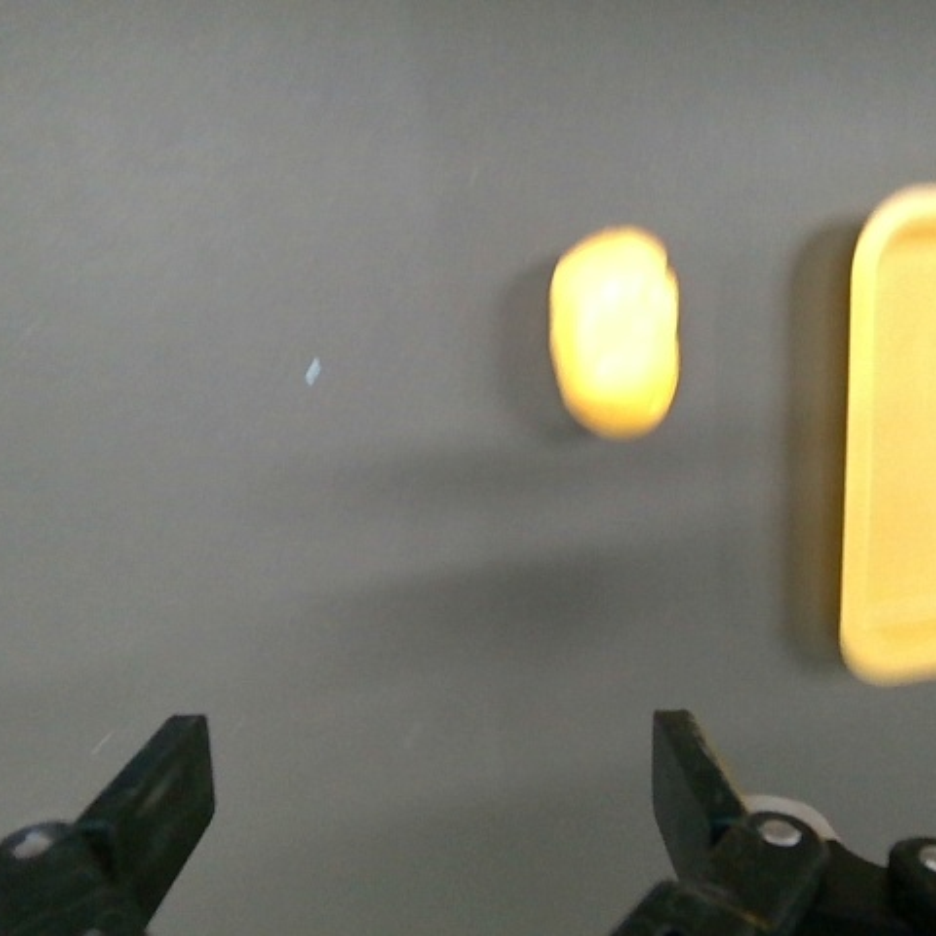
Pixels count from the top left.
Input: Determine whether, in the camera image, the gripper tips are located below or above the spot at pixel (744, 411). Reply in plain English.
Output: In the camera image, the gripper tips are below the spot at pixel (744, 411).
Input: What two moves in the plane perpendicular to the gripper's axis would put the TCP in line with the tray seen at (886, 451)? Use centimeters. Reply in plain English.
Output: To center the tray seen at (886, 451) on the tool axis, the gripper moves 23.8 cm right and 5.3 cm up.
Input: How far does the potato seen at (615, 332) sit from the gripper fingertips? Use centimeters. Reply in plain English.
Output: Measured from the fingertips, the potato seen at (615, 332) is 23.2 cm away.
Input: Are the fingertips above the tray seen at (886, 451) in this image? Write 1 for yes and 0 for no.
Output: 0.
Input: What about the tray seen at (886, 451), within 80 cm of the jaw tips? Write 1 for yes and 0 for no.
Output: 1
